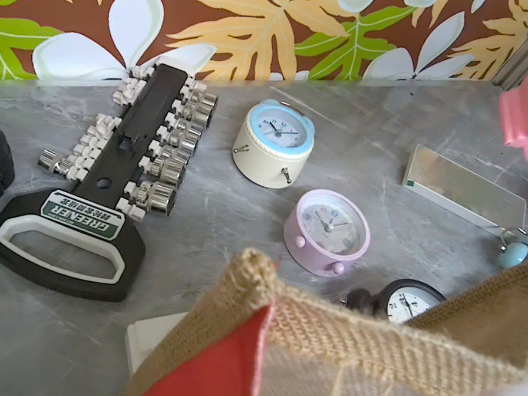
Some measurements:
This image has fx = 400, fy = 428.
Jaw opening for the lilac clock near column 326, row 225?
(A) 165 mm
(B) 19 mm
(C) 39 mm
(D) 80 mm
D
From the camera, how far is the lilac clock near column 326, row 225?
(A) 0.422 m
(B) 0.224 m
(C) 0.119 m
A
